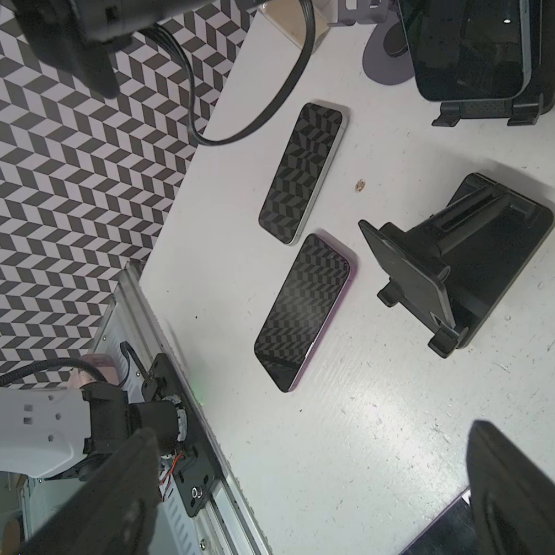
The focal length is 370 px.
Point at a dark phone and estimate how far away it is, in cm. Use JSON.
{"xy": [319, 275], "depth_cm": 37.1}
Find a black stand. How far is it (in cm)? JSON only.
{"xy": [488, 213], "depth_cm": 24.1}
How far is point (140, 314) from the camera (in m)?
0.61
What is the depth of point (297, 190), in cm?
41.2
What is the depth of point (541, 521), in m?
0.06
